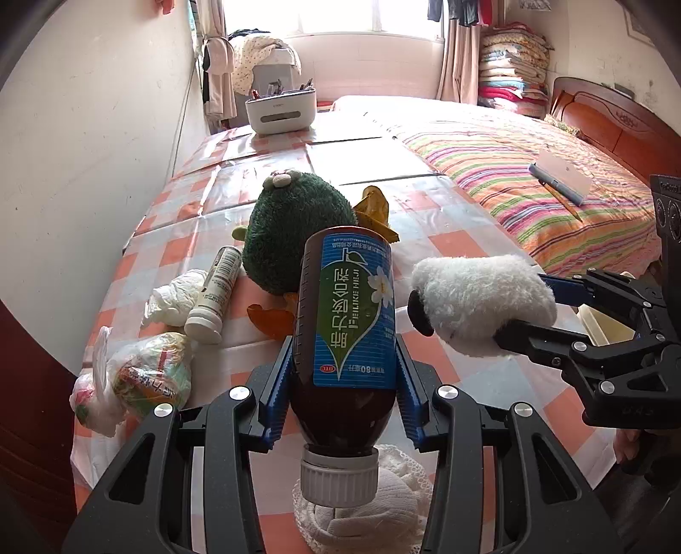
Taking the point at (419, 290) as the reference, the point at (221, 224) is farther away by 0.188 m.
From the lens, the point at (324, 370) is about 0.085 m away.
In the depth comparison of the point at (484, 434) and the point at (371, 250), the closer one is the point at (484, 434).
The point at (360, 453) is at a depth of 0.080 m.
